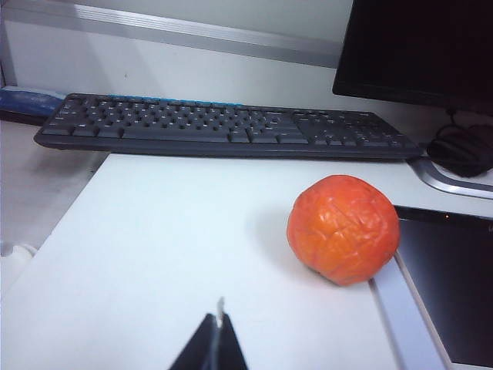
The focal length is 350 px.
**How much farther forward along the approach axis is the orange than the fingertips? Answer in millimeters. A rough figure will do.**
115

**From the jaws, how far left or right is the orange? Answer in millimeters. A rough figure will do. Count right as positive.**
64

